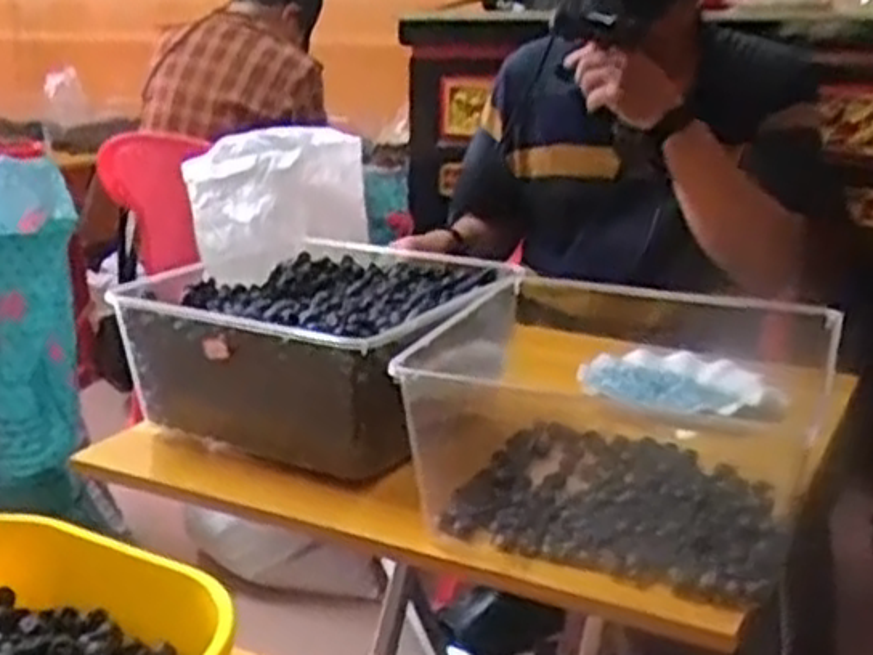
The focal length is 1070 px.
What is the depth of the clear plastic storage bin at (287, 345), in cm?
103.3
